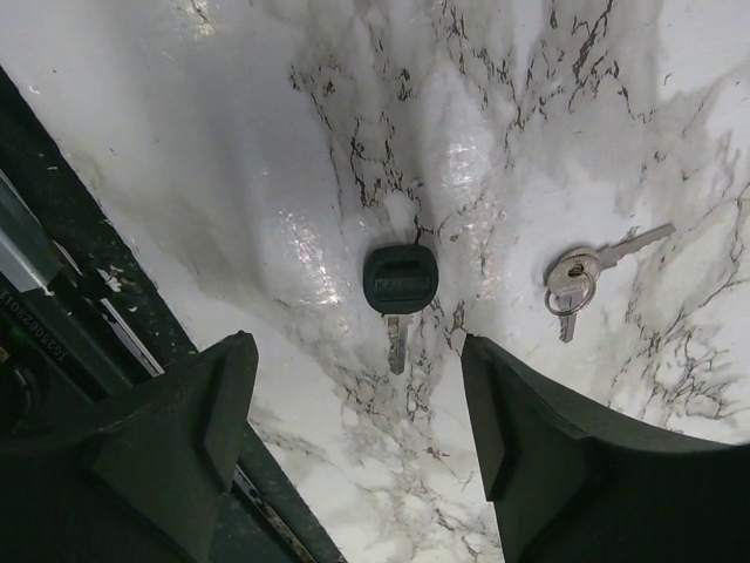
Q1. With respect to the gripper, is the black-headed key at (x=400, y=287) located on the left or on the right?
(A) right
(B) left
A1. (A)

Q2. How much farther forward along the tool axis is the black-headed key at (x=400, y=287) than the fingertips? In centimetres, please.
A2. 2.1 cm

